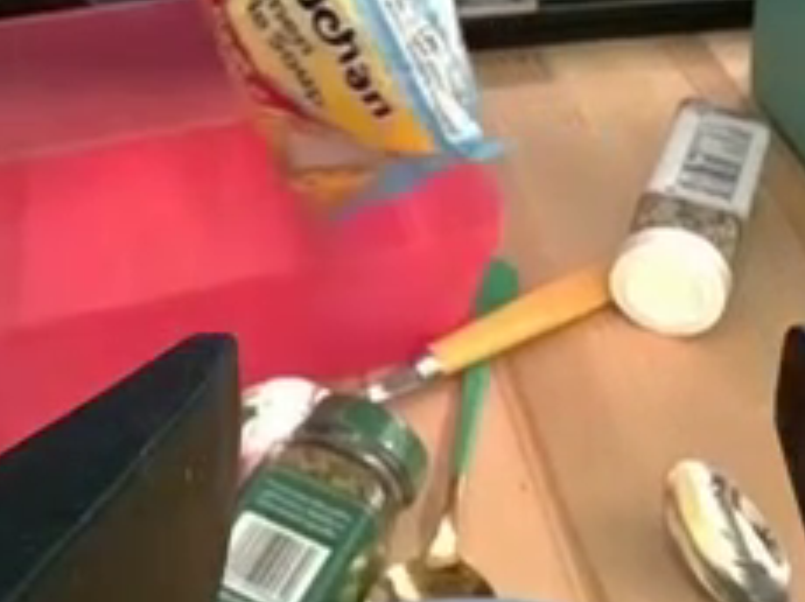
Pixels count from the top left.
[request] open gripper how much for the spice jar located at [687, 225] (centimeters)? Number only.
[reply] 4
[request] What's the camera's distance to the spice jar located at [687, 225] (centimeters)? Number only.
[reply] 44
